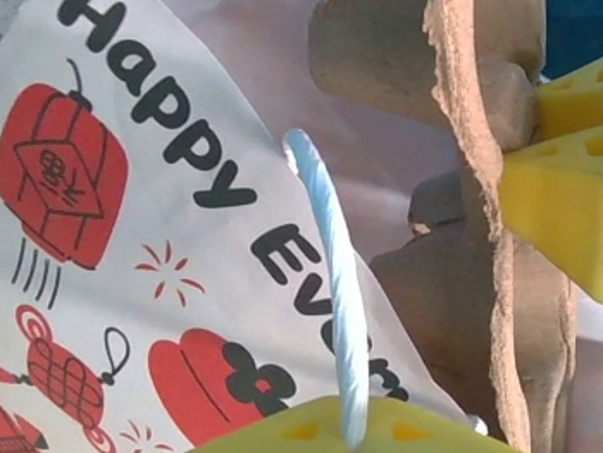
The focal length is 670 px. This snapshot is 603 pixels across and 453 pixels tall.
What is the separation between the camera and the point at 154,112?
0.165 meters

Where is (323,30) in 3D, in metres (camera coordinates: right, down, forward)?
(0.005, -0.043, 0.145)

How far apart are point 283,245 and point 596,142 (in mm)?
75

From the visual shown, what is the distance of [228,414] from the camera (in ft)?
0.634

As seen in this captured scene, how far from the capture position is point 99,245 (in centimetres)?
19.3

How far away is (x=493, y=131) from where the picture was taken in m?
0.153

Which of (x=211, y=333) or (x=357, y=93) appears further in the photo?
(x=211, y=333)

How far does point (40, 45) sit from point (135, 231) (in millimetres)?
54

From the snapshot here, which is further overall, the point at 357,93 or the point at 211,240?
the point at 211,240

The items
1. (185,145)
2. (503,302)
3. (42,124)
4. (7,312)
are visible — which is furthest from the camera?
(7,312)

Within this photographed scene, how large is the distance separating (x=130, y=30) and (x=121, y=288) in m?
0.074

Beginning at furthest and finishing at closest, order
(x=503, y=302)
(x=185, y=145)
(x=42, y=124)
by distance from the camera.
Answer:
(x=42, y=124)
(x=185, y=145)
(x=503, y=302)

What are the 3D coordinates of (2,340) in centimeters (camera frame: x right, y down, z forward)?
(-10.4, 3.9, 24.2)

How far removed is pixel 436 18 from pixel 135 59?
0.272 ft

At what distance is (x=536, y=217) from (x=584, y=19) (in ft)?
1.805

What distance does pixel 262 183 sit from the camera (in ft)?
0.511

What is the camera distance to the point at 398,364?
15.8 cm

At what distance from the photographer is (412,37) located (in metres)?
0.127

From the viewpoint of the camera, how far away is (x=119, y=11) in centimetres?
15.9

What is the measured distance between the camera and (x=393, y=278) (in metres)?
0.177

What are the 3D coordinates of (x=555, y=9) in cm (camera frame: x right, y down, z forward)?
(25.0, -21.3, 63.1)

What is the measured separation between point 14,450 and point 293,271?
192 mm

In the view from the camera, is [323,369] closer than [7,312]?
Yes
